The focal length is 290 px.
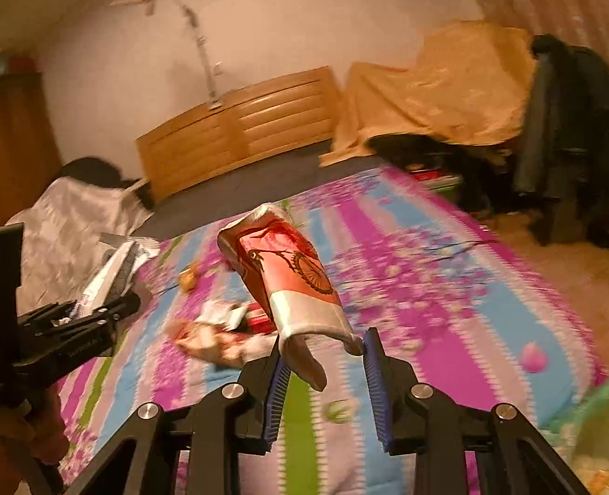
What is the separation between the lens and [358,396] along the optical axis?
12.56 inches

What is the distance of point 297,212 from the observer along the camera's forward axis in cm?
95.6

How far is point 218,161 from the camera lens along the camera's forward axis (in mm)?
1923

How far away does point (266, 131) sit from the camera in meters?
1.859

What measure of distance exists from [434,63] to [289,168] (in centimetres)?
117.6

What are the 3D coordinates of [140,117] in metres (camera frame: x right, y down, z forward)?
(-1.268, -1.004, 1.773)

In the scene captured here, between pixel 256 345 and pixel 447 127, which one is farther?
pixel 447 127

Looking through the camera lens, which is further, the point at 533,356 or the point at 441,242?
the point at 441,242

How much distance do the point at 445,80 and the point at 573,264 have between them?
1.220m

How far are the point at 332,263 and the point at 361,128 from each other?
1157mm

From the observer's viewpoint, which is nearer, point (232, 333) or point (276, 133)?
point (232, 333)

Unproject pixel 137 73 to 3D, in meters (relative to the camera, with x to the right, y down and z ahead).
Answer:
(-1.295, -1.331, 1.617)

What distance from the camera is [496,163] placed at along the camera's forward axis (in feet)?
4.150

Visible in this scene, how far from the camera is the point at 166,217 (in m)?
1.524

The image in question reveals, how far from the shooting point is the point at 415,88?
1.387 meters

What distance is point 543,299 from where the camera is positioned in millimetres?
325

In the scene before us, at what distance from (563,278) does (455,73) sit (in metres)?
1.243

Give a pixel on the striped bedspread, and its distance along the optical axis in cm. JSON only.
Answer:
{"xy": [444, 300], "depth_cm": 40.7}
